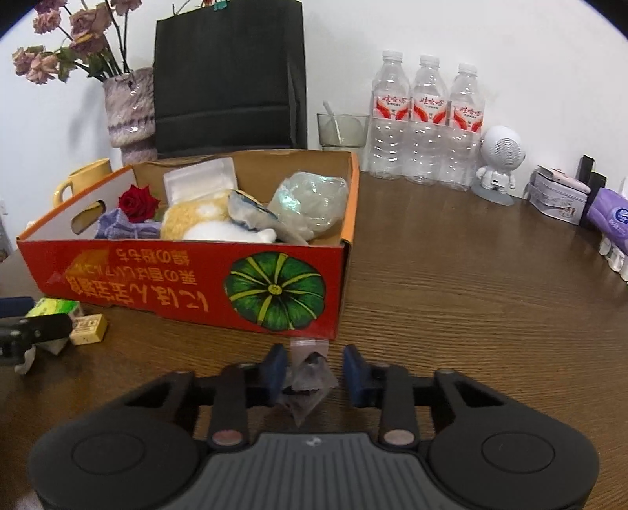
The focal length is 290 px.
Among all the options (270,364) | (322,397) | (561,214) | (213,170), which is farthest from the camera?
(561,214)

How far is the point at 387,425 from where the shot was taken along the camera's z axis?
0.061 meters

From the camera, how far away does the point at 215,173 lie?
1.006 feet

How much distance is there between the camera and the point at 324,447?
53 millimetres

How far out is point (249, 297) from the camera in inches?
6.61

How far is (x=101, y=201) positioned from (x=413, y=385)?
40.9 centimetres

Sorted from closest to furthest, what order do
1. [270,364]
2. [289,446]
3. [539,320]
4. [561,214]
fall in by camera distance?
1. [289,446]
2. [270,364]
3. [539,320]
4. [561,214]

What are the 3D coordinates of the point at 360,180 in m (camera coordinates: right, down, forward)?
(0.074, -0.165, 0.452)

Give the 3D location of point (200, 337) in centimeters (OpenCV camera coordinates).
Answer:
(-7.8, 3.8, 18.7)

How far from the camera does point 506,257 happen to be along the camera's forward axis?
273mm

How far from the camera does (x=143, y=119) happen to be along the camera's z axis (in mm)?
412

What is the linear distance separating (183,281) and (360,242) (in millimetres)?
180

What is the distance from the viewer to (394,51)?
36.6 centimetres

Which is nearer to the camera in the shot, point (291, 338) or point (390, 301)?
point (291, 338)

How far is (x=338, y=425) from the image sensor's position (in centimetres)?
13.7

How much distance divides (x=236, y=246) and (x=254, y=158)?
0.770 feet

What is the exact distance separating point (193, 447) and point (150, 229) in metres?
0.216

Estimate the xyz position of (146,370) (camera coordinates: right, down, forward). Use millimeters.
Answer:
(-110, 58, 161)

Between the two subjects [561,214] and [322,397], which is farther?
[561,214]

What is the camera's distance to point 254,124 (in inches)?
15.22

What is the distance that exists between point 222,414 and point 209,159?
1.170 ft

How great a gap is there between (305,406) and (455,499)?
0.349 ft
